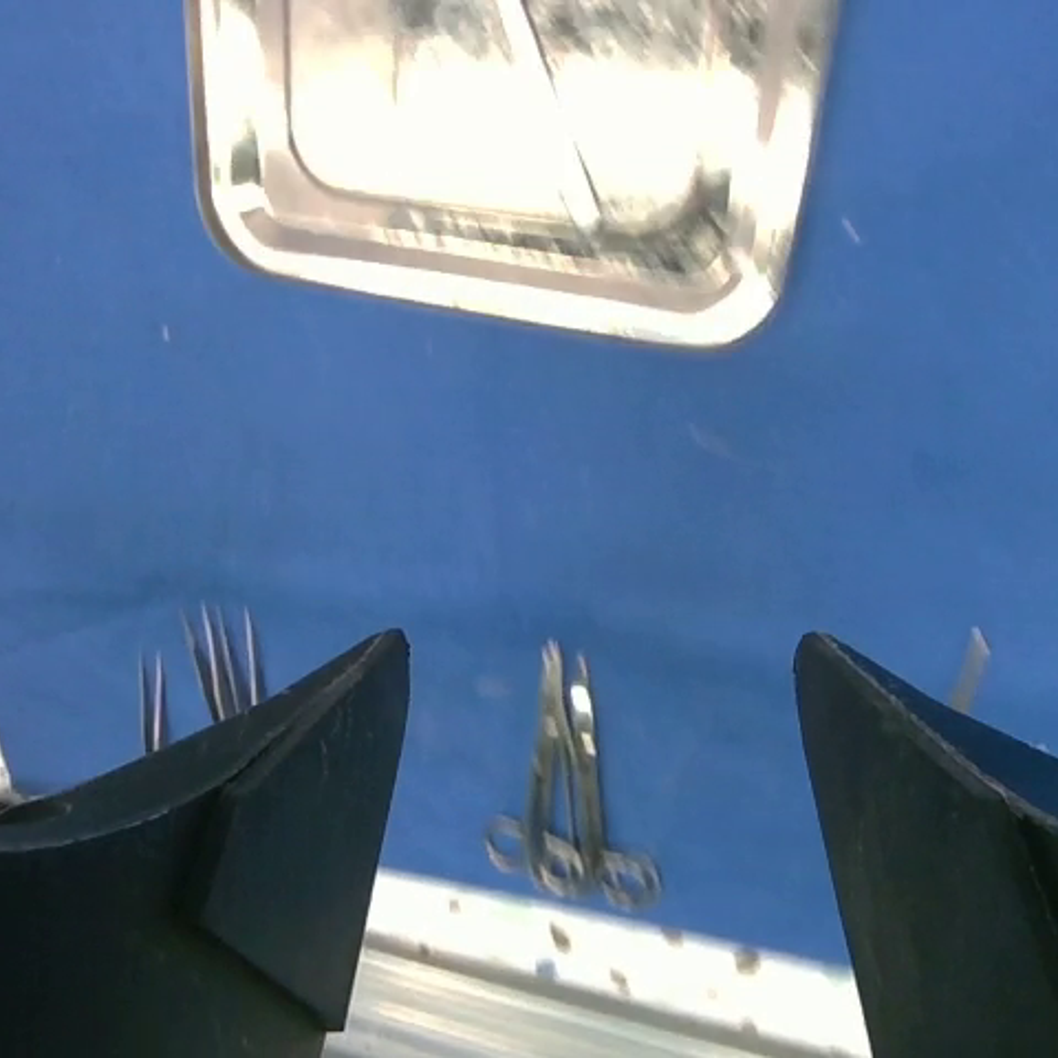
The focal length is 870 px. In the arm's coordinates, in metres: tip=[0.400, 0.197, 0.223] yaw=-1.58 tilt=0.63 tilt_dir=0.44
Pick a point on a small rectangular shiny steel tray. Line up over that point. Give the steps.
Small rectangular shiny steel tray: at (563, 164)
Where the gripper would land: (767, 434)
Offset right in the picture: about -0.079 m
Offset up in the picture: about 0.097 m
Picture right, in the arm's axes = (cos(yaw), sin(yaw)) = (cos(-1.58), sin(-1.58)) = (-0.009, -1.000)
Picture up, in the arm's axes = (-sin(yaw), cos(yaw)) = (1.000, -0.009)
Move = offset right * picture right + offset up * picture up = -0.079 * (-0.009, -1.000) + 0.097 * (1.000, -0.009) = (0.098, 0.078) m
New position = tip + move = (0.400, 0.197) + (0.098, 0.078) = (0.498, 0.275) m
Length of the move = sqrt(0.098^2 + 0.078^2) = 0.125 m
Lined up to begin with (within 0.02 m)? 0.125 >= 0.02, so no
